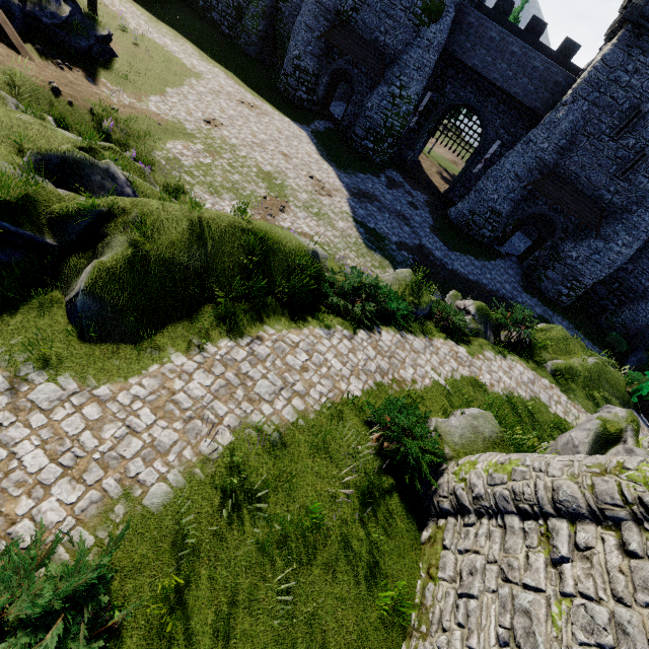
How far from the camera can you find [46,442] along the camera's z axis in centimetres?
533

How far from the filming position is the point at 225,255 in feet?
28.1

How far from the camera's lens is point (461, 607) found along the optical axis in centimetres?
528

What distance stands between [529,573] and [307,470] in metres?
3.95

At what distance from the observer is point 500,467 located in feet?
21.1

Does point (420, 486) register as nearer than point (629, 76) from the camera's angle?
Yes

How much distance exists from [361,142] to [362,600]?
30302mm

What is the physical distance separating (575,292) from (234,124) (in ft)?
92.1

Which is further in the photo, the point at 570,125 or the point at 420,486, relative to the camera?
the point at 570,125

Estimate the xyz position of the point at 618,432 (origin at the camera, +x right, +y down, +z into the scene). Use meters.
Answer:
(6.76, 2.49, 7.48)

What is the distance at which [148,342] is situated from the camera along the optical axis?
7109mm

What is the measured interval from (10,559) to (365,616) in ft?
17.2

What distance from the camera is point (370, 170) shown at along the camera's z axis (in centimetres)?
2666

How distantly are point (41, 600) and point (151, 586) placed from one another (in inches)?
60.0

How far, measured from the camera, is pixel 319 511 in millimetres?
6246

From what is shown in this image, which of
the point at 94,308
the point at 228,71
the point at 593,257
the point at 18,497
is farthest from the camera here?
the point at 228,71

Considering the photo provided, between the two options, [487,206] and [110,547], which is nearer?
[110,547]

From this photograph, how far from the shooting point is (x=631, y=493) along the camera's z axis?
4.55 meters

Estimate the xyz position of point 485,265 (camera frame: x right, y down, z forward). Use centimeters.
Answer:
(1221, -451, 2466)

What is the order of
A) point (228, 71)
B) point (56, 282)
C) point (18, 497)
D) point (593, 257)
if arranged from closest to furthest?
point (18, 497) → point (56, 282) → point (593, 257) → point (228, 71)

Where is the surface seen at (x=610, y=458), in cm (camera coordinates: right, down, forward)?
(461, 216, 522)

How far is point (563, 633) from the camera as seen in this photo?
13.7 feet

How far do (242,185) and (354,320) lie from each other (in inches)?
438
